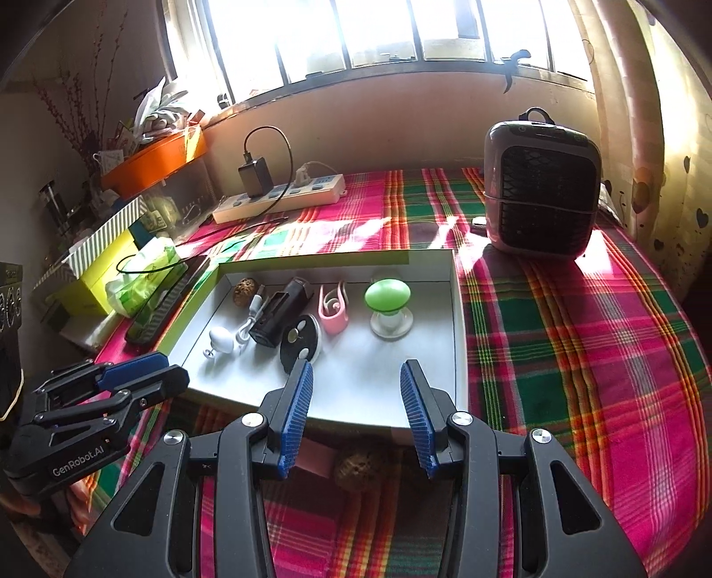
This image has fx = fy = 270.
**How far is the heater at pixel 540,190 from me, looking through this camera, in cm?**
It's about 18.3 cm away.

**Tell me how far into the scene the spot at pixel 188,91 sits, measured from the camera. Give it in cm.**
The camera is 38.0 cm from the spot at pixel 188,91.

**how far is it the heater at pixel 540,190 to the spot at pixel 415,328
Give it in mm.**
164 mm

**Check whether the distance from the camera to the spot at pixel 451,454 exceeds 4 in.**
no

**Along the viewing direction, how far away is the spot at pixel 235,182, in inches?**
The depth is 23.4 in.

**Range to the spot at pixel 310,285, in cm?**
Maybe 24.7 cm.

